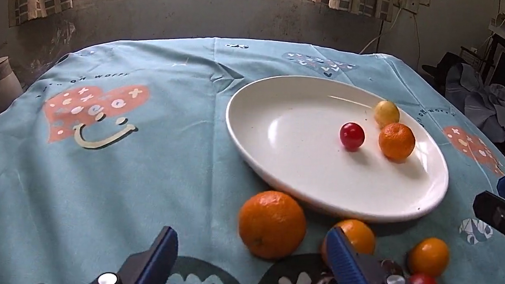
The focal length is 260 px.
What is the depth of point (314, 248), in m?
0.182
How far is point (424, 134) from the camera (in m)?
0.278
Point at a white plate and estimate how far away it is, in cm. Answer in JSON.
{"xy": [284, 123], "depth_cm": 30.1}
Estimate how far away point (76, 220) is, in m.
0.168
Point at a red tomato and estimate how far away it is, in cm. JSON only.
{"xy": [421, 280], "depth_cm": 13.7}
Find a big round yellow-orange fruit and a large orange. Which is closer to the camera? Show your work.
Big round yellow-orange fruit: pixel (272, 220), depth ≈ 15.6 cm
Large orange: pixel (395, 138), depth ≈ 25.5 cm
Depths: 15.6 < 25.5
Answer: big round yellow-orange fruit
